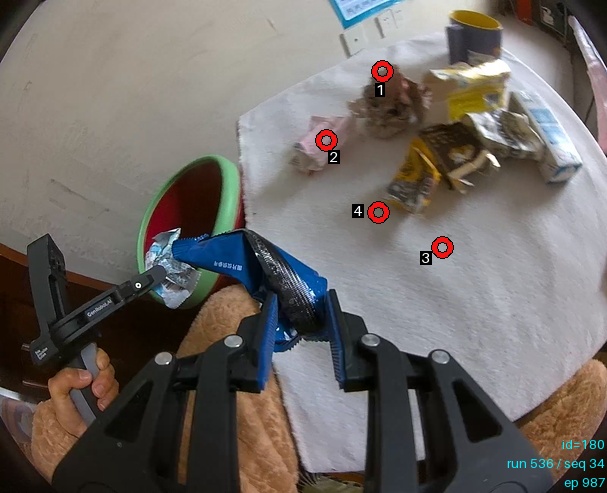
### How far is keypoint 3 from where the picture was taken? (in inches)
Roughly 7.3 in.

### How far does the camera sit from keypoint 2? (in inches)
Roughly 8.9 in.

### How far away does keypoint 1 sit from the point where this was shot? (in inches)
Roughly 7.4 in.

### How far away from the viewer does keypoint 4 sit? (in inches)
Roughly 8.7 in.

